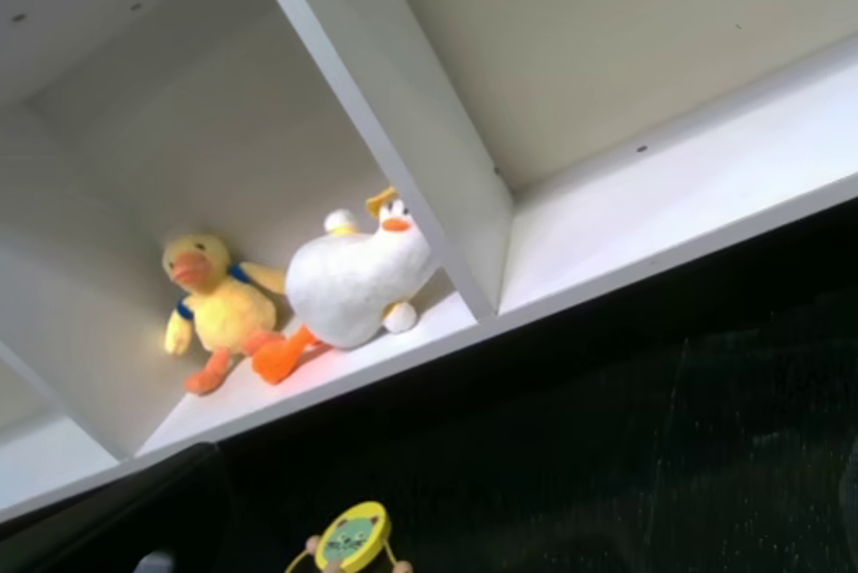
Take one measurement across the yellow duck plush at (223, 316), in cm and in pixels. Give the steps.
Real span: about 12.1 cm
Endpoints: (223, 242), (223, 380)
Apparent span = 380 - 242 = 138 px
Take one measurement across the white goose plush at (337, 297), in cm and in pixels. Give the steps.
Real span: about 7.5 cm
Endpoints: (313, 240), (357, 344)
Apparent span = sqrt((357 - 313)^2 + (344 - 240)^2) = 113 px
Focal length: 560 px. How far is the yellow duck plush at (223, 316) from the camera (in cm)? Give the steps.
Depth = focal length * real span / apparent span = 560 * 12.1 / 138 = 49.1 cm
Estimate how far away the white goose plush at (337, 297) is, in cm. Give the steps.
Depth = focal length * real span / apparent span = 560 * 7.5 / 113 = 37.2 cm
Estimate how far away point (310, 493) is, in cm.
43.2
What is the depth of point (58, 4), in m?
0.336
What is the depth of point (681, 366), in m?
0.348
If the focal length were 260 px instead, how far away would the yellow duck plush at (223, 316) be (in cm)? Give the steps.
Depth = focal length * real span / apparent span = 260 * 12.1 / 138 = 22.8 cm
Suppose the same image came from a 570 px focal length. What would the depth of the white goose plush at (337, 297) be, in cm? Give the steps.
Depth = focal length * real span / apparent span = 570 * 7.5 / 113 = 37.8 cm
